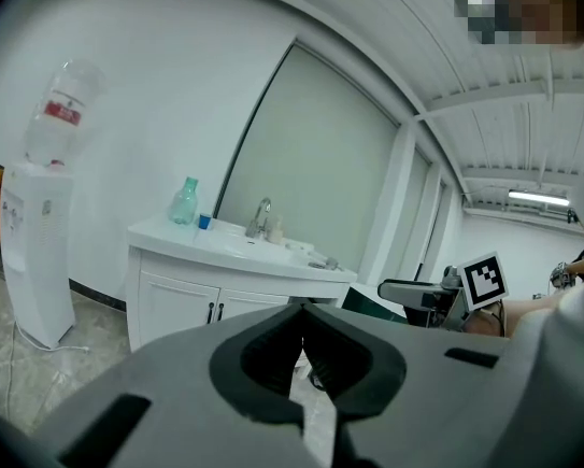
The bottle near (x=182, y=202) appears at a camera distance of 0.727 metres.
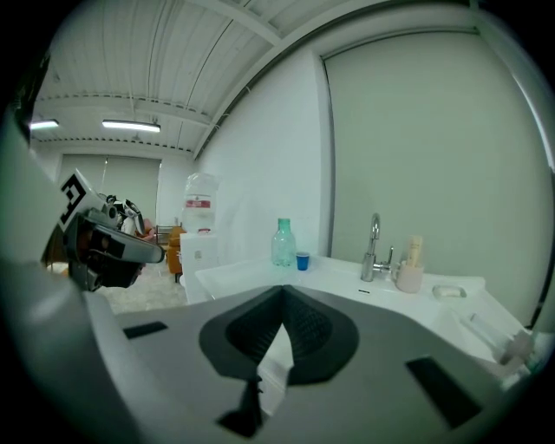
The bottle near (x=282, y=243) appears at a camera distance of 0.637 metres.
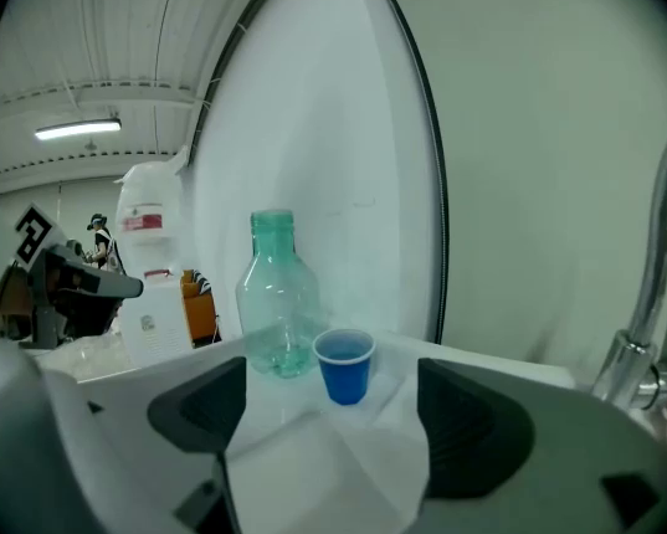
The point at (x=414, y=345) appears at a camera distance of 0.244 metres.
